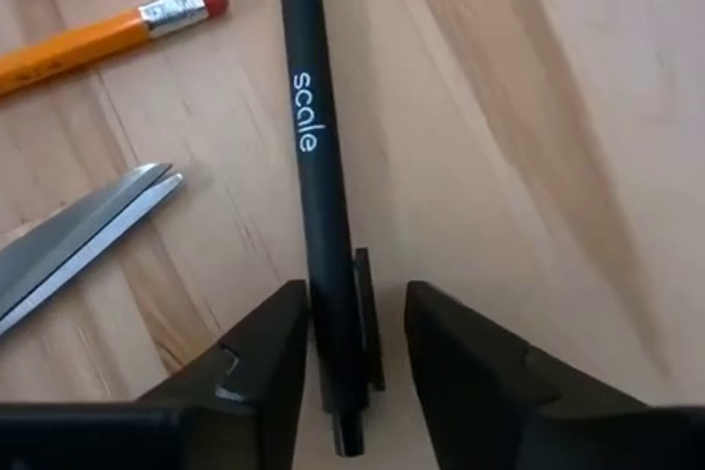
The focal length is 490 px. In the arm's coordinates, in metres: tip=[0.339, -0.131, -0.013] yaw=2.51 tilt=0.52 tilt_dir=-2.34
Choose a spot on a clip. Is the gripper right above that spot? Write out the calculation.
Clip: at (367, 322)
Going straight down, the gripper lands at: (365, 308)
Error right in the picture ≈ 0.000 m
Error up in the picture ≈ -0.003 m
Picture right, in the arm's axes = (cos(yaw), sin(yaw)) = (cos(2.51), sin(2.51)) = (-0.807, 0.590)
Picture up, in the arm's axes = (-sin(yaw), cos(yaw)) = (-0.590, -0.807)
Move = error right * picture right + error up * picture up = 0.000 * (-0.807, 0.590) + (-0.003) * (-0.590, -0.807) = (0.002, 0.002) m
Target = tip + move = (0.339, -0.131) + (0.002, 0.002) = (0.341, -0.129) m
Distance to move = sqrt(0.002^2 + 0.002^2) = 0.003 m
Lined up (within 0.02 m)? 0.003 < 0.02, so yes
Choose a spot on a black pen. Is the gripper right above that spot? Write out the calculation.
Black pen: at (316, 173)
Going straight down, the gripper lands at: (365, 308)
Error right in the picture ≈ -0.012 m
Error up in the picture ≈ 0.028 m
Picture right, in the arm's axes = (cos(yaw), sin(yaw)) = (cos(2.51), sin(2.51)) = (-0.807, 0.590)
Picture up, in the arm's axes = (-sin(yaw), cos(yaw)) = (-0.590, -0.807)
Move = error right * picture right + error up * picture up = -0.012 * (-0.807, 0.590) + 0.028 * (-0.590, -0.807) = (-0.007, -0.030) m
Target = tip + move = (0.339, -0.131) + (-0.007, -0.030) = (0.332, -0.161) m
Distance to move = sqrt((-0.007)^2 + (-0.030)^2) = 0.031 m
Lined up (within 0.02 m)? 0.031 >= 0.02, so no
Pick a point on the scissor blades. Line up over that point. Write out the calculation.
Scissor blades: at (12, 279)
Going straight down, the gripper lands at: (365, 308)
Error right in the picture ≈ -0.074 m
Error up in the picture ≈ 0.006 m
Picture right, in the arm's axes = (cos(yaw), sin(yaw)) = (cos(2.51), sin(2.51)) = (-0.807, 0.590)
Picture up, in the arm's axes = (-sin(yaw), cos(yaw)) = (-0.590, -0.807)
Move = error right * picture right + error up * picture up = -0.074 * (-0.807, 0.590) + 0.006 * (-0.590, -0.807) = (0.056, -0.049) m
Target = tip + move = (0.339, -0.131) + (0.056, -0.049) = (0.395, -0.180) m
Distance to move = sqrt(0.056^2 + (-0.049)^2) = 0.074 m
Already lined up (within 0.02 m)? 0.074 >= 0.02, so no
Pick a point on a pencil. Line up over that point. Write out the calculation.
Pencil: at (31, 58)
Going straight down, the gripper lands at: (365, 308)
Error right in the picture ≈ -0.072 m
Error up in the picture ≈ 0.051 m
Picture right, in the arm's axes = (cos(yaw), sin(yaw)) = (cos(2.51), sin(2.51)) = (-0.807, 0.590)
Picture up, in the arm's axes = (-sin(yaw), cos(yaw)) = (-0.590, -0.807)
Move = error right * picture right + error up * picture up = -0.072 * (-0.807, 0.590) + 0.051 * (-0.590, -0.807) = (0.028, -0.084) m
Target = tip + move = (0.339, -0.131) + (0.028, -0.084) = (0.367, -0.215) m
Distance to move = sqrt(0.028^2 + (-0.084)^2) = 0.089 m
Already lined up (within 0.02 m)? 0.089 >= 0.02, so no
